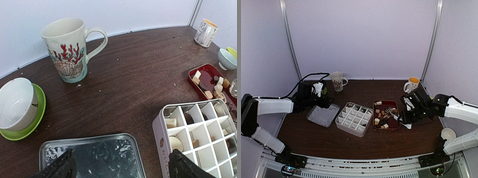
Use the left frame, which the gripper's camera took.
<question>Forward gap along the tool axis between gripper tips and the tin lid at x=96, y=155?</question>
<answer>I'd say 3 inches.</answer>
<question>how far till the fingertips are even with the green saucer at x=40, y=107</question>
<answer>5 inches ahead.</answer>
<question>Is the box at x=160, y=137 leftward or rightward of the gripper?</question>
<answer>Right, as far as I can tell.</answer>
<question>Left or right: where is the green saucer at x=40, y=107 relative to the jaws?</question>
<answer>The answer is left.</answer>
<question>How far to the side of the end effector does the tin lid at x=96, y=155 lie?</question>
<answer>Approximately 2 inches to the left.</answer>
